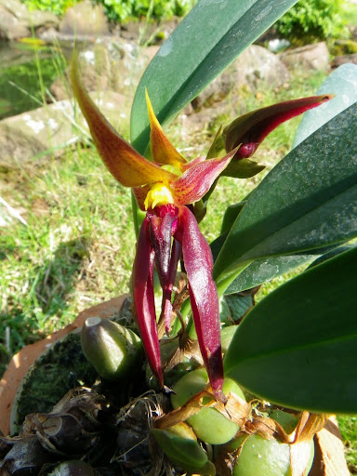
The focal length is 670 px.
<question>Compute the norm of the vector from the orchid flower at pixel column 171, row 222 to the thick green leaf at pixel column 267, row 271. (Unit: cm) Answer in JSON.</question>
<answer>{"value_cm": 8.3}</answer>
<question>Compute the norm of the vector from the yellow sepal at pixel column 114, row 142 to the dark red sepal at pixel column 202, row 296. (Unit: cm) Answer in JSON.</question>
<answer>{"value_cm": 7.0}</answer>
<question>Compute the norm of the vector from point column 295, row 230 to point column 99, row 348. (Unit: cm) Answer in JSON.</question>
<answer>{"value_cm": 12.2}</answer>
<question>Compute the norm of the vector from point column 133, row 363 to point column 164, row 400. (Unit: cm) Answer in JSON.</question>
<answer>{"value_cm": 3.4}</answer>
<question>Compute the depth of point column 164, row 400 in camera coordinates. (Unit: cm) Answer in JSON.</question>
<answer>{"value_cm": 33.1}</answer>
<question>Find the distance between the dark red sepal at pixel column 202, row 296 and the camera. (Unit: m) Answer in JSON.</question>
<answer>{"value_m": 0.267}</answer>
